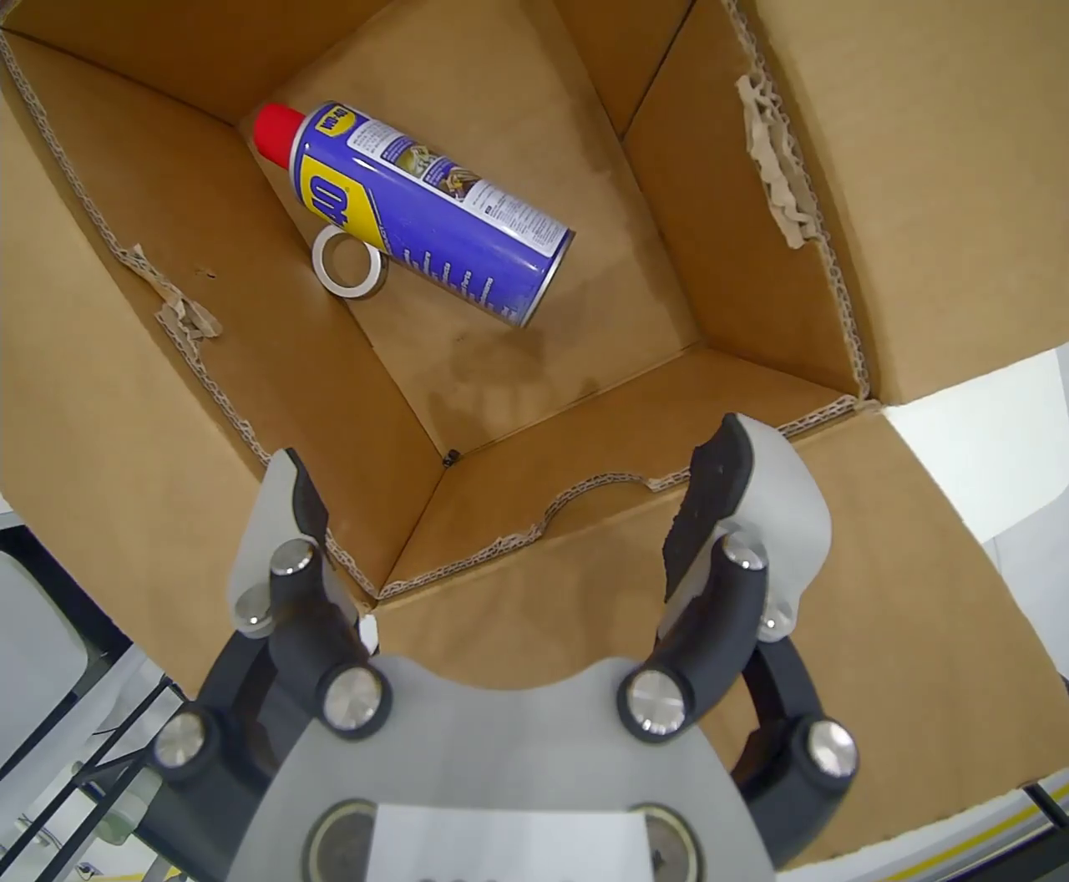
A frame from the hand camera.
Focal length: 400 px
Grasp planning: width of the can?
(A) 2.4 in
(B) 1.3 in
Answer: A
Measure the can for me, longest side.
(A) 12.6 in
(B) 20.6 in
(C) 7.7 in
(D) 33.8 in
Answer: C
